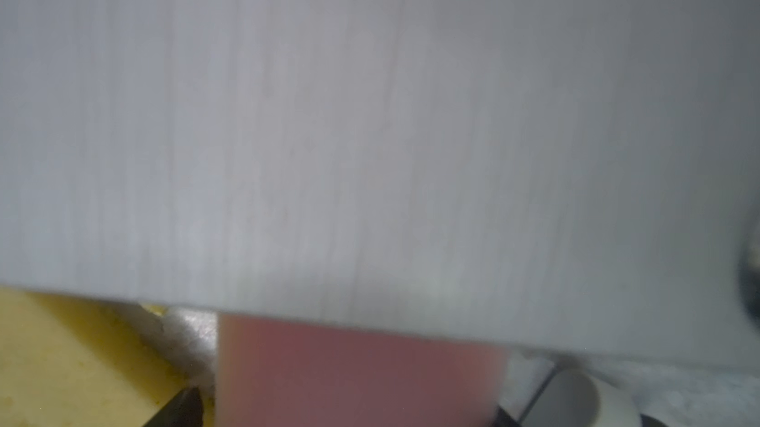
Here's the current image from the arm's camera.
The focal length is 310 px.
L/R offset to the pale yellow sponge at pixel <41, 382>:
Left: 107 millimetres
